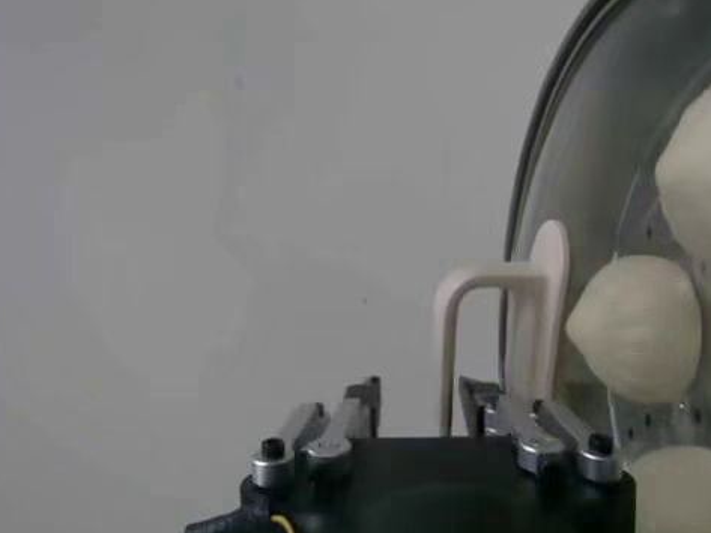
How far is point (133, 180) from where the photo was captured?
538mm

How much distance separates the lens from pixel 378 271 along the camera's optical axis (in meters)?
0.541

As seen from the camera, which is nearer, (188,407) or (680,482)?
(680,482)

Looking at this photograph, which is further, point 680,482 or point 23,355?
point 23,355

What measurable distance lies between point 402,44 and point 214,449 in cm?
49.1

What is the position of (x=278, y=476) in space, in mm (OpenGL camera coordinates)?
(-23, -64, -150)

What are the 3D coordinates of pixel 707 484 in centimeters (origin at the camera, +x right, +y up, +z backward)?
(14.4, -8.9, -18.8)

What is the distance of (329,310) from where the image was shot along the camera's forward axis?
1.799ft

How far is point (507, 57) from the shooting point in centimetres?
51.1

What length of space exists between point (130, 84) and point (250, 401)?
0.359 m

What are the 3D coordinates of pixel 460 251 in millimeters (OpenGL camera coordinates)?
(116, 16, -535)

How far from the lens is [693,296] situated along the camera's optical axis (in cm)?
22.6

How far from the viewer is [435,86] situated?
516mm

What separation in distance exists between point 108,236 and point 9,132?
14.2 centimetres

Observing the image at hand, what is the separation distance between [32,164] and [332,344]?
0.366 meters

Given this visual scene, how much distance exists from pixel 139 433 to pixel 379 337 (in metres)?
0.293

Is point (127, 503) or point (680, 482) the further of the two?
point (127, 503)

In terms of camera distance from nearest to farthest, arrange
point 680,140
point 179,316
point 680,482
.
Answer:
point 680,140, point 680,482, point 179,316

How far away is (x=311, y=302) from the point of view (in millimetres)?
548

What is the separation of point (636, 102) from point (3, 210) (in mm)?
596

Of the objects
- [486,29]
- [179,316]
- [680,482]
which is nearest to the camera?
[680,482]

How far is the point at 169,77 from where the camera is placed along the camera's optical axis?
0.525 metres

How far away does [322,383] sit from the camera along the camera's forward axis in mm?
560
